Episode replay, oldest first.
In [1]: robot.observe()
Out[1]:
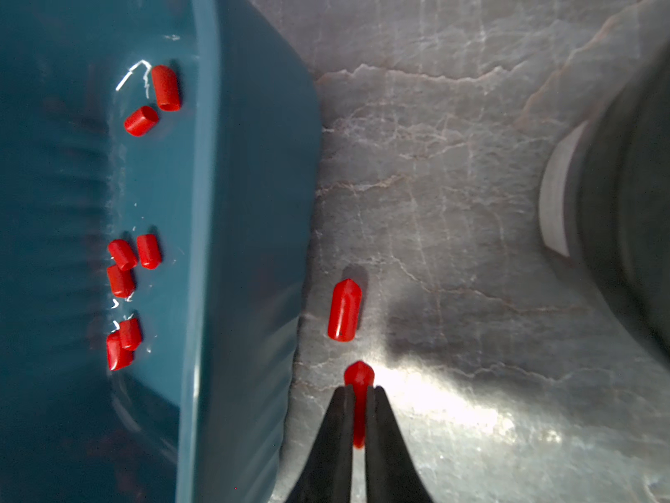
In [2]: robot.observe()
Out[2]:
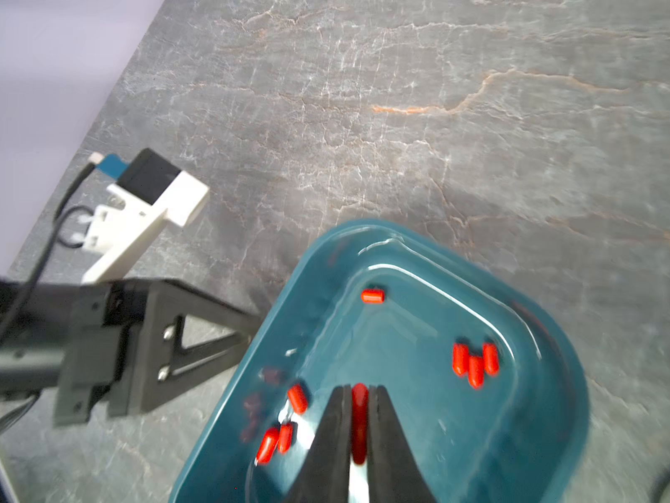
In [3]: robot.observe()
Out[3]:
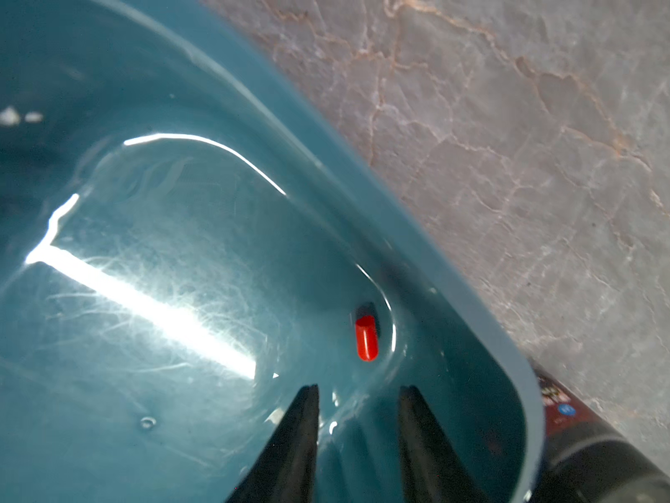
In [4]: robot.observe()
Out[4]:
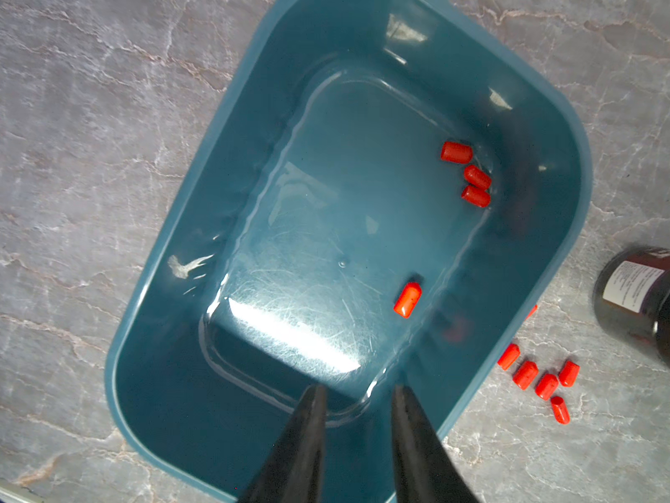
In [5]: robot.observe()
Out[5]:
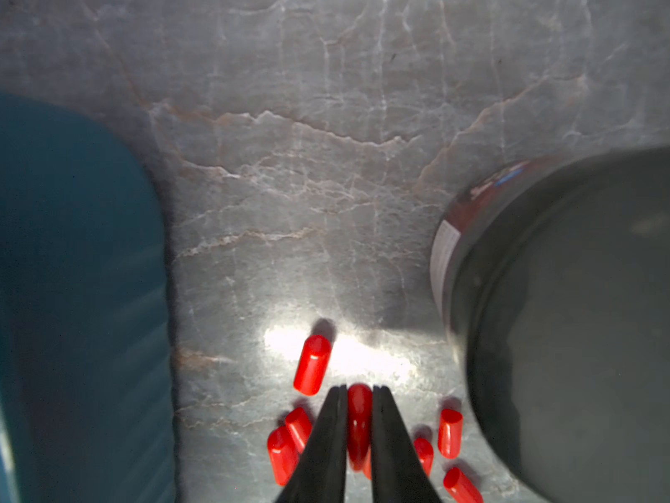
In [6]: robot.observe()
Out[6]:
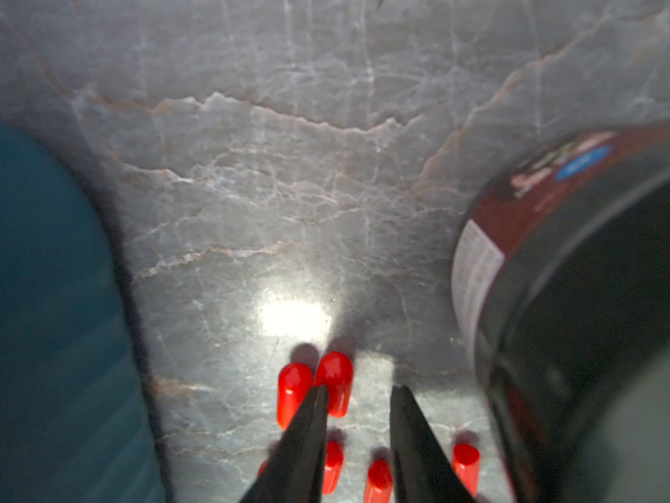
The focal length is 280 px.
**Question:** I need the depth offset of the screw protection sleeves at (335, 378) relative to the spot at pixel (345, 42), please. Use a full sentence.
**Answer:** Relative to the camera, the screw protection sleeves at (335, 378) are deeper than the spot at pixel (345, 42) by 1.1in.

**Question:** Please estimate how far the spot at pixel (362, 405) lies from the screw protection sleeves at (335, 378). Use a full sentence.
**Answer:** The actual distance between the spot at pixel (362, 405) and the screw protection sleeves at (335, 378) is close to 0.7in.

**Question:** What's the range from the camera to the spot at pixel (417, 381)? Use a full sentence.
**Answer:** The camera sees the spot at pixel (417, 381) at a depth of 3.8in.

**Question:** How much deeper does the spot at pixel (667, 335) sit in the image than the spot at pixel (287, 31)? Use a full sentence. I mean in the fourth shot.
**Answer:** Along the viewing axis, the spot at pixel (667, 335) lies beyond the spot at pixel (287, 31) by 0.9in.

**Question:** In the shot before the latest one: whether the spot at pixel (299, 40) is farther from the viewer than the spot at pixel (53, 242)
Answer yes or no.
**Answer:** yes

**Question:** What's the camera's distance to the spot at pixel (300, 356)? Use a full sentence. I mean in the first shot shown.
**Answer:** The spot at pixel (300, 356) lies at roughly 5.4in from the camera.

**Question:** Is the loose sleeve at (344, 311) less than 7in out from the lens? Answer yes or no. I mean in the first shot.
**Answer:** yes

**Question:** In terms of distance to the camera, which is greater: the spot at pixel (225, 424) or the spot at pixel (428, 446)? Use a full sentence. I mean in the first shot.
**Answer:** Seen from the camera, of the spot at pixel (225, 424) and the spot at pixel (428, 446) the further one is the spot at pixel (428, 446).

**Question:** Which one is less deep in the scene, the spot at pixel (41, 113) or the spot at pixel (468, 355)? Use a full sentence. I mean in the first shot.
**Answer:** Between the spot at pixel (41, 113) and the spot at pixel (468, 355), the one more in the foreground is the spot at pixel (468, 355).

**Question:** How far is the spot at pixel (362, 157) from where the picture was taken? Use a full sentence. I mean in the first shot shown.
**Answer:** Seen from the camera, the spot at pixel (362, 157) lies at a depth of 4.4in.

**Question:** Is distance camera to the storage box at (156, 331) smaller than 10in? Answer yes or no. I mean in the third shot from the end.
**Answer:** yes

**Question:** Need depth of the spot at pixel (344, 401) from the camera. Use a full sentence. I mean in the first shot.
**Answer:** Seen from the camera, the spot at pixel (344, 401) lies at a depth of 3.4in.

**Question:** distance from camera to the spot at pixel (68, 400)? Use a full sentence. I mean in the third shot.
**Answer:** The distance between the lens and the spot at pixel (68, 400) is 4.5in.

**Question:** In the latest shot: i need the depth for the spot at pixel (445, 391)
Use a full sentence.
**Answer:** The estimated depth of the spot at pixel (445, 391) from the camera is 3.7in.

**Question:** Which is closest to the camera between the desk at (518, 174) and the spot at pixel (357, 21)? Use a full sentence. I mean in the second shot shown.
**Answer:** Between the desk at (518, 174) and the spot at pixel (357, 21), the lens is nearest to the desk at (518, 174).

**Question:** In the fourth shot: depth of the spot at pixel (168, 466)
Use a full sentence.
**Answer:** From the lens, the spot at pixel (168, 466) is about 6.0in away.

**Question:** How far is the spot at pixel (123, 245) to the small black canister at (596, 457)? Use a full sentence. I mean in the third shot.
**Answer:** A string stretched from the spot at pixel (123, 245) to the small black canister at (596, 457) would measure 7.7in.

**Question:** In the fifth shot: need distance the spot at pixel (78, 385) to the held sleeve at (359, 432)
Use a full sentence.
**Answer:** The segment joining the spot at pixel (78, 385) and the held sleeve at (359, 432) has a length of 3.1in.

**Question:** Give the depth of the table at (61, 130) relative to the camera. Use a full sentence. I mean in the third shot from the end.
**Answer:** Measured from the camera, the table at (61, 130) is 7.5in away.

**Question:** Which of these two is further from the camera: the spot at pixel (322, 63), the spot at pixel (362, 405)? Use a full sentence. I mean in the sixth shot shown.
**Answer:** Of the spot at pixel (322, 63) and the spot at pixel (362, 405), the one sitting further away is the spot at pixel (362, 405).

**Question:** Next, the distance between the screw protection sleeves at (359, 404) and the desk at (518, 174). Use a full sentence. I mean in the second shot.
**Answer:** The Euclidean distance from the screw protection sleeves at (359, 404) to the desk at (518, 174) measures 7.8in.

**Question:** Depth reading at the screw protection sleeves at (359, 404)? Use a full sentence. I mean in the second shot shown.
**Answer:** Relative to the camera, the screw protection sleeves at (359, 404) sit at a depth of 3.4in.

